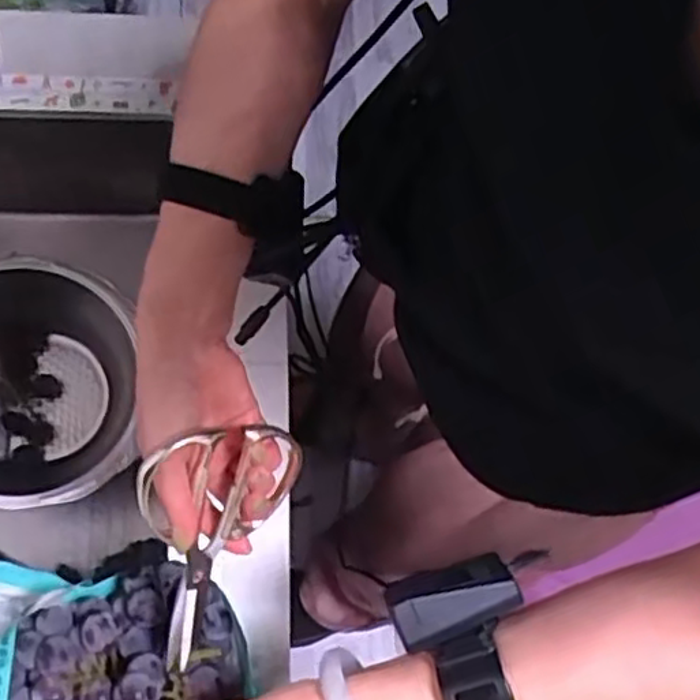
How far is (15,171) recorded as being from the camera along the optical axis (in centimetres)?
77.9

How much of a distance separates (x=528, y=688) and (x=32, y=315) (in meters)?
0.578

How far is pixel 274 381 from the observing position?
697 mm

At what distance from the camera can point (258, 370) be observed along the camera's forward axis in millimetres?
697

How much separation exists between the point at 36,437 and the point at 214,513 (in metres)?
0.370

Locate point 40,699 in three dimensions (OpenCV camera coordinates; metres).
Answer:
(-0.197, 0.222, 0.511)

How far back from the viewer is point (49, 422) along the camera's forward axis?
0.816 meters

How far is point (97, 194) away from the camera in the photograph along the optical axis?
2.718 feet

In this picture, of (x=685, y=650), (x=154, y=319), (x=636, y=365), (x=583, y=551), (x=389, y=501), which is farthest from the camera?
(x=389, y=501)

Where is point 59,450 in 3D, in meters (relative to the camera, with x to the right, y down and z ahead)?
(-0.295, 0.102, 0.813)

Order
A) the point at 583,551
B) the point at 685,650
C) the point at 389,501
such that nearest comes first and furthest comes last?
the point at 685,650 → the point at 583,551 → the point at 389,501

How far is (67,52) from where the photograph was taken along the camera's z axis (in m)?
0.723

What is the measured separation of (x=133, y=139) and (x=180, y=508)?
41.2 cm

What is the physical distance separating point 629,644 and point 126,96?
0.586 meters

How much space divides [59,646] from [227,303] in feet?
0.849

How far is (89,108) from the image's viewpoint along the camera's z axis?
709 millimetres

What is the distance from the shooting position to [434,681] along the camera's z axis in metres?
0.450

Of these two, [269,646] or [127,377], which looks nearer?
[269,646]

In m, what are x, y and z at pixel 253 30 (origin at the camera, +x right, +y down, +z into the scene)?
(-0.050, -0.163, 0.414)

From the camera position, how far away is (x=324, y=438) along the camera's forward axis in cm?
137.6

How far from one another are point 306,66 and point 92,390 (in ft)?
1.627

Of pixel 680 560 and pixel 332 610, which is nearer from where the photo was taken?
pixel 680 560
